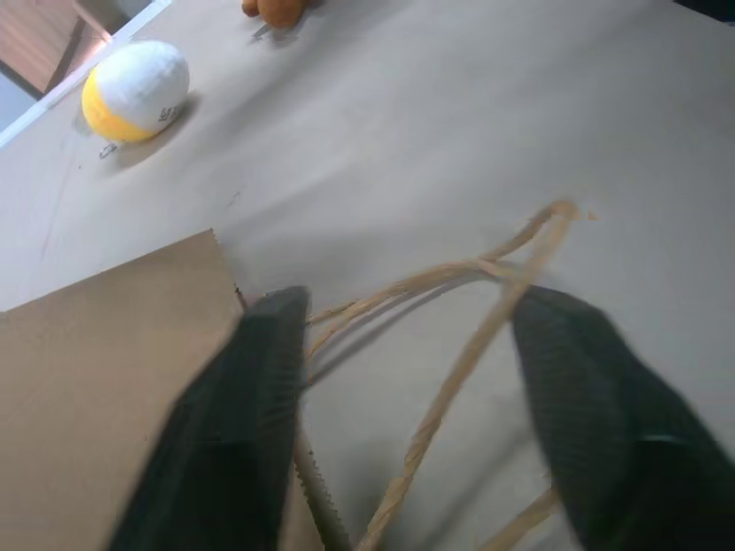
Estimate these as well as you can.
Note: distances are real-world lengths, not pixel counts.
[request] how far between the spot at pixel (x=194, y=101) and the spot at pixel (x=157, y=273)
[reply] Close to 0.224 metres.
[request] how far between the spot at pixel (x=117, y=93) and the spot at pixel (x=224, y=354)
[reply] Close to 0.329 metres.
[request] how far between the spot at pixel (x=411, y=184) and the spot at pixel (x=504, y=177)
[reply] Close to 0.038 metres.
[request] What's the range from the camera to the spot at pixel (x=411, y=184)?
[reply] I'd say 0.179 metres.
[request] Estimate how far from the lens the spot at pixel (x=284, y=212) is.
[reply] 0.213 metres or so.
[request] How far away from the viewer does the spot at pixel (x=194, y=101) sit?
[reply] 0.350 metres.
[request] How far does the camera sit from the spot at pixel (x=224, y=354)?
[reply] Roughly 0.076 metres.
